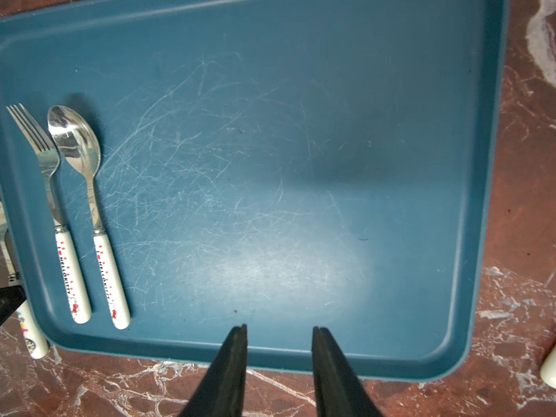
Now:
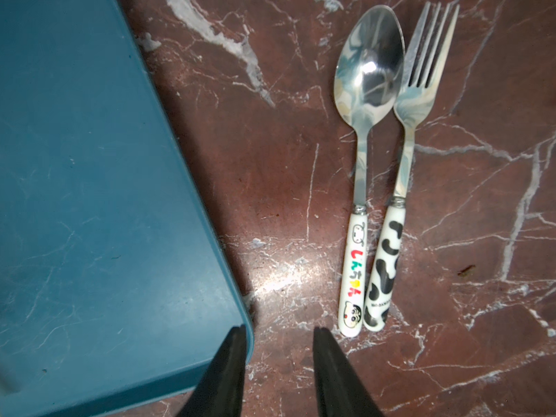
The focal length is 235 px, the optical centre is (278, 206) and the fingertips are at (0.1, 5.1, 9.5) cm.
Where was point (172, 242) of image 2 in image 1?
[420, 245]
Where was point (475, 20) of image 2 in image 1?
out of view
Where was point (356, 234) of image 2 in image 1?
out of view
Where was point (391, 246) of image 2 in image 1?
out of view
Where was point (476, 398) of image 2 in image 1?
out of view
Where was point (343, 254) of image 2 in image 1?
out of view
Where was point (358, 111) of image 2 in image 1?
out of view
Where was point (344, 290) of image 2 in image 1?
out of view
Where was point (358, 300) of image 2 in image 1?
out of view
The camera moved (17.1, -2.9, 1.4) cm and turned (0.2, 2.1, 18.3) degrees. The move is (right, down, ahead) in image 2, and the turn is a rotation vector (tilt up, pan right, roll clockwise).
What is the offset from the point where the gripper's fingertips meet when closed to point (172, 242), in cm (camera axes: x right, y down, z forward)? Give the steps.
In image 1: (420, 245)
Lens distortion: small
Corrected for the turn = (420, 245) rotated by (-0.2, -2.1, -18.3) degrees = (414, 201)
Parallax in x = 414 - 172 = 242 px
Pixels from centre = 414 - 278 = 136 px
Depth = (focal length * move right - pixels from centre * move ahead) / parallax = (235 * 17.1 - 136 * 1.4) / 242 = (4018.5 - 190.4) / 242 = 3828.1 / 242 = 15.8 cm
Right of the camera = (x - centre x) * depth / focal length = (172 - 278) * 15.8 / 235 = -7.1 cm
Down from the camera = (y - centre y) * depth / focal length = (242 - 206) * 15.8 / 235 = 2.4 cm
Offset = (right, down, depth) - fingertips = (-7.1, 2.4, 15.8) - (0.1, 5.1, 9.5) = (-7.2, -2.7, 6.3) cm
If I closed now, would that point be between the fingertips? no
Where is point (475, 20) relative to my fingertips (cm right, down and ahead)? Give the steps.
In image 1: out of view, so can't triangulate
Depth by eye ~ 12.9 cm
Right of the camera ~ 10.9 cm
Down from the camera ~ -9.6 cm
Offset = (right, down, depth) - fingertips = (10.9, -9.6, 12.9) - (0.1, 5.1, 9.5) = (10.8, -14.7, 3.4) cm
If I closed now, would that point be between the fingertips? no
